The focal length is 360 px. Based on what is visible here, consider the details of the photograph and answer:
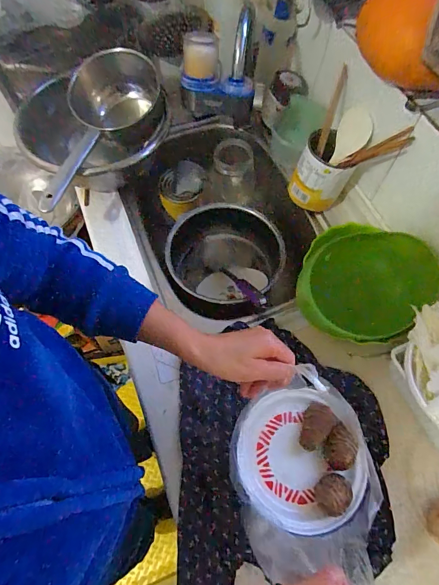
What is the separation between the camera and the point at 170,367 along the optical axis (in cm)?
58.5

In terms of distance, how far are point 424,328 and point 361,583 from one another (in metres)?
0.304

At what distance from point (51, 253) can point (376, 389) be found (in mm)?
517

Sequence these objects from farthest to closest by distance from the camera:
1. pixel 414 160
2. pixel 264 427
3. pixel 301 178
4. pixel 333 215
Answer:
pixel 333 215 > pixel 301 178 > pixel 414 160 > pixel 264 427

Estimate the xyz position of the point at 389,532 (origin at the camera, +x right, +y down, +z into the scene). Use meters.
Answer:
(0.235, 0.334, 0.497)

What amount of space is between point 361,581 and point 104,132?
29.09 inches

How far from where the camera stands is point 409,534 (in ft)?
1.623

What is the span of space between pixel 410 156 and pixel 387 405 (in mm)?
399

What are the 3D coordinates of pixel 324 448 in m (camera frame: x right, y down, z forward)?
(0.129, 0.191, 0.439)

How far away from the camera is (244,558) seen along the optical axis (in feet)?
1.554

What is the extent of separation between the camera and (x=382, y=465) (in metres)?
0.528

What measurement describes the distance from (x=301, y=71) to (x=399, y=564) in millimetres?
870

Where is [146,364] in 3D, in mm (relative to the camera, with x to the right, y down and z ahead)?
(-120, 119, 587)

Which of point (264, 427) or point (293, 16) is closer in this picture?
point (264, 427)

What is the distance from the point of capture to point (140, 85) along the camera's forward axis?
27.26 inches

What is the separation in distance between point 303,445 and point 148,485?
0.966m

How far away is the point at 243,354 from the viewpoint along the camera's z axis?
0.372 metres

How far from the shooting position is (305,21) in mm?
663

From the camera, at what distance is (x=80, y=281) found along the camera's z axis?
0.366m

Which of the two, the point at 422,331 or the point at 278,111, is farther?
the point at 278,111

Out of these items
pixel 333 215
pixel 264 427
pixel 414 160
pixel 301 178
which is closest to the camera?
pixel 264 427

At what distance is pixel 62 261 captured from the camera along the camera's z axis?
36.2 cm

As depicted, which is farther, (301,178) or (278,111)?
(278,111)
